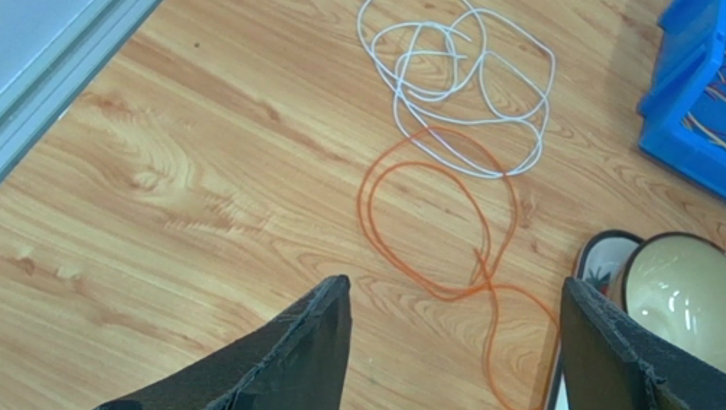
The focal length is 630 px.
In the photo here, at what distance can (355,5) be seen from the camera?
0.546 metres

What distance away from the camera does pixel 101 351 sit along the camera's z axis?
0.385 metres

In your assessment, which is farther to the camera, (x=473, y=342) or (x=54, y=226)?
(x=473, y=342)

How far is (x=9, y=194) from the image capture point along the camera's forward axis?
1.351ft

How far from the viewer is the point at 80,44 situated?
18.62 inches

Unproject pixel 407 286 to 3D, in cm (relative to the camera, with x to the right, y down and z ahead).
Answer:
(3.3, 5.8, 44.5)

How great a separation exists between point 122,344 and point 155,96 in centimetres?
17.4

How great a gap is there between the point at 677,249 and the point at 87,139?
1.383 ft

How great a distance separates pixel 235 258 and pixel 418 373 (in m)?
0.143

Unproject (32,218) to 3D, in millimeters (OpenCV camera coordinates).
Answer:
(-196, 8, 408)

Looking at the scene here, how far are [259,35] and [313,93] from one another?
63 mm

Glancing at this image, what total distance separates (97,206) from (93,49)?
0.399ft

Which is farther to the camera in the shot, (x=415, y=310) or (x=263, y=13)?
(x=263, y=13)

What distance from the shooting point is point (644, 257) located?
430 mm

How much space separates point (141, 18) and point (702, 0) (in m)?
0.498

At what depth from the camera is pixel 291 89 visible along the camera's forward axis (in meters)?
0.494

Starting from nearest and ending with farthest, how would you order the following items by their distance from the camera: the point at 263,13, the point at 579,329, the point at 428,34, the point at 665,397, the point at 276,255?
1. the point at 665,397
2. the point at 579,329
3. the point at 276,255
4. the point at 263,13
5. the point at 428,34

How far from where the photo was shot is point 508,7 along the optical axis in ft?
1.948

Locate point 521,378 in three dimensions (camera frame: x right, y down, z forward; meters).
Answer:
(0.114, 0.125, 0.434)

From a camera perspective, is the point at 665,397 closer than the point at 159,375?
Yes

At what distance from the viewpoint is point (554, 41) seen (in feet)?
1.940

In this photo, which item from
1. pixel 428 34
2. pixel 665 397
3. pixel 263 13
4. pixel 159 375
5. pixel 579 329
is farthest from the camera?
pixel 428 34

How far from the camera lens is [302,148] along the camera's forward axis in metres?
0.473
